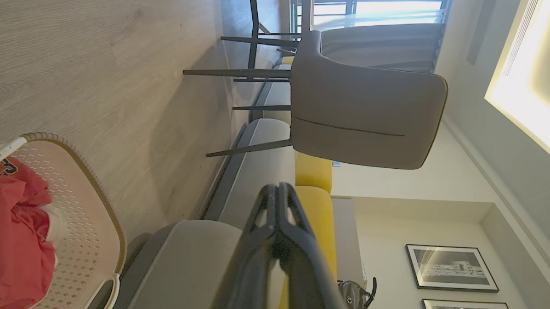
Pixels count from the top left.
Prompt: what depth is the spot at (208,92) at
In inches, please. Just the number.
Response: 49

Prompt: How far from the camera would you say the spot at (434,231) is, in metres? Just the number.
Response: 2.56

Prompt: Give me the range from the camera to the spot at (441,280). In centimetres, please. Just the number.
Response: 216

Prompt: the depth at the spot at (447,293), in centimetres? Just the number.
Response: 207

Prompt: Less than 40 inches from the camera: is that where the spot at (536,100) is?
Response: no

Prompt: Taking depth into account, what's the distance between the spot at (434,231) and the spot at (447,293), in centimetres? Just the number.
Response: 64

